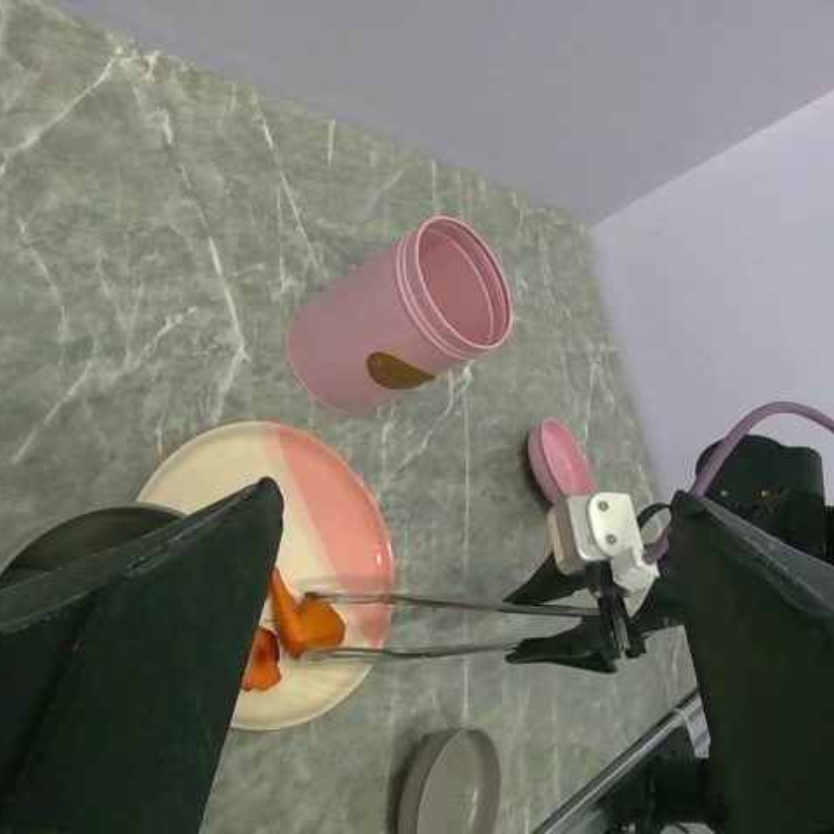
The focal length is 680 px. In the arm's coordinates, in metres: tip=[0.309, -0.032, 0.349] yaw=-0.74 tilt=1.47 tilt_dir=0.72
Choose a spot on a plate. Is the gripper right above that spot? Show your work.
Plate: at (334, 548)
Going straight down, the gripper lands at: (5, 679)
Gap right in the image ≈ 0.180 m
Gap up in the image ≈ 0.121 m
Image right, in the arm's axes = (cos(yaw), sin(yaw)) = (cos(-0.74), sin(-0.74)) = (0.738, -0.674)
Image up, in the arm's axes = (-sin(yaw), cos(yaw)) = (0.674, 0.738)
Move = gap right * image right + gap up * image up = 0.180 * (0.738, -0.674) + 0.121 * (0.674, 0.738) = (0.214, -0.032) m
New position = tip + move = (0.309, -0.032) + (0.214, -0.032) = (0.523, -0.064) m
Distance to move = sqrt(0.214^2 + (-0.032)^2) = 0.216 m
Lined up (within 0.02 m)? 0.216 >= 0.02, so no
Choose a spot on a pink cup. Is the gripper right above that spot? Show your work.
Pink cup: at (426, 304)
Going straight down, the gripper lands at: (5, 679)
Gap right in the image ≈ 0.131 m
Gap up in the image ≈ 0.245 m
Image right, in the arm's axes = (cos(yaw), sin(yaw)) = (cos(-0.74), sin(-0.74)) = (0.738, -0.674)
Image up, in the arm's axes = (-sin(yaw), cos(yaw)) = (0.674, 0.738)
Move = gap right * image right + gap up * image up = 0.131 * (0.738, -0.674) + 0.245 * (0.674, 0.738) = (0.262, 0.093) m
New position = tip + move = (0.309, -0.032) + (0.262, 0.093) = (0.571, 0.061) m
Distance to move = sqrt(0.262^2 + 0.093^2) = 0.278 m
Lined up (within 0.02 m)? 0.278 >= 0.02, so no
